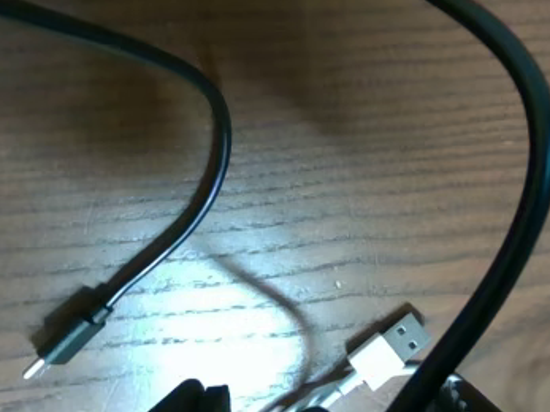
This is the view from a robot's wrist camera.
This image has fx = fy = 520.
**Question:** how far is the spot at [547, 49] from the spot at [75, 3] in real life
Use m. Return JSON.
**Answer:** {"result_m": 0.130}

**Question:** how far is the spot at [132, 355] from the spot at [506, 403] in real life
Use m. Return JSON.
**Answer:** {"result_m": 0.137}

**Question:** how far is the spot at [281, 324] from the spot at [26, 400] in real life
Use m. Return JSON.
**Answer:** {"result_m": 0.078}

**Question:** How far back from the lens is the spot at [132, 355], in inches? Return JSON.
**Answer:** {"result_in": 6.2}

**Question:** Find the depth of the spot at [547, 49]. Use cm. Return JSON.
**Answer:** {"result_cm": 14.8}

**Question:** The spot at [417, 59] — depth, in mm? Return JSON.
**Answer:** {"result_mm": 144}

